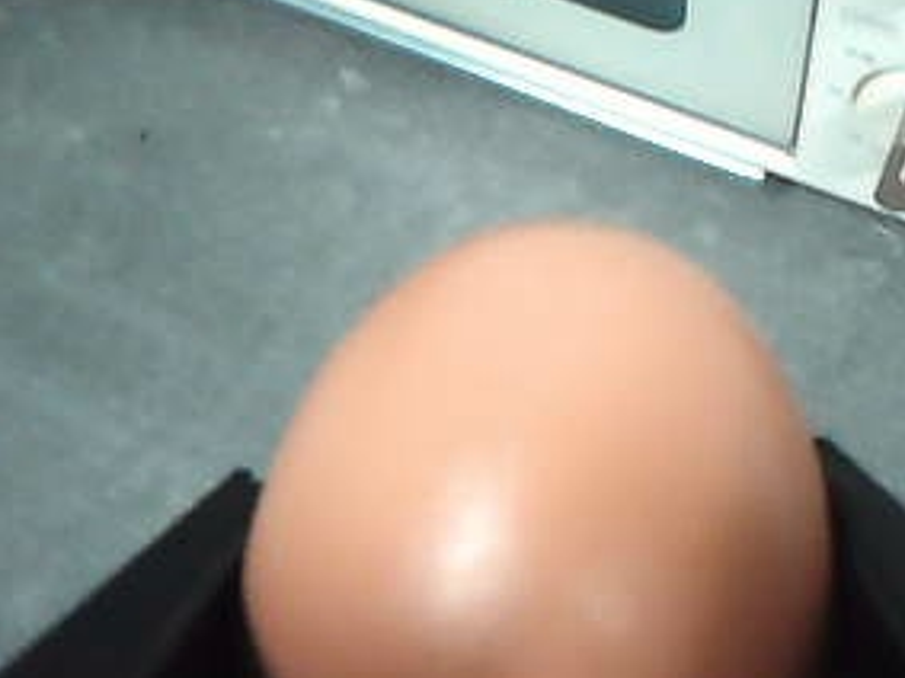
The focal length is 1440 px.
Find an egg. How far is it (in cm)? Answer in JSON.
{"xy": [538, 561], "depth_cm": 8.3}
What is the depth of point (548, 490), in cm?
8.5
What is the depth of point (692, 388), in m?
0.09
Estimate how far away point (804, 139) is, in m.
0.39
